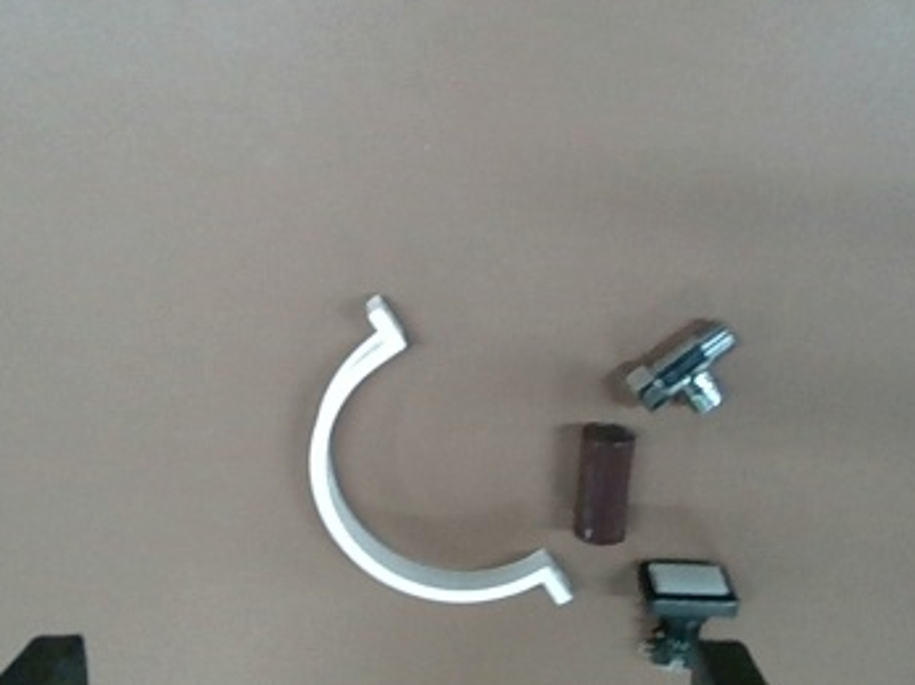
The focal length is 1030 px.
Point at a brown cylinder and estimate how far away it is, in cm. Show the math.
Pixel: (605, 483)
Edges: (597, 544), (608, 426)
Size in pixels = √((608 − 597)² + (544 − 426)²) = 119 px
Real size ≈ 6.5 cm
Depth = focal length × real size ÷ size in pixels = 1030 × 6.5 ÷ 119 = 56.3 cm
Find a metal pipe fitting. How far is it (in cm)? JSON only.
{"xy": [681, 370], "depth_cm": 53.9}
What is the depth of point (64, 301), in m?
0.54
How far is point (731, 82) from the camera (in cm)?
52.0
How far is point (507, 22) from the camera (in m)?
0.51
